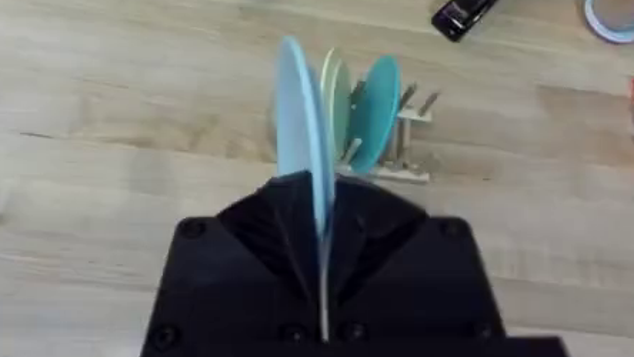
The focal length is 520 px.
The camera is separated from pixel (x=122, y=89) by 52.8 centimeters.
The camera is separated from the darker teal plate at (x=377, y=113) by 46.9 centimeters.
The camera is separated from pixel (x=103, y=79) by 52.8 centimeters.
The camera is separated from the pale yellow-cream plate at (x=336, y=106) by 45.5 centimeters.
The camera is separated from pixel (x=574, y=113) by 60.0 centimeters.
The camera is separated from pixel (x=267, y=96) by 55.0 centimeters.
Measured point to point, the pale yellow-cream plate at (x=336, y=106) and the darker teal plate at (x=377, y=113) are 4.0 centimeters apart.
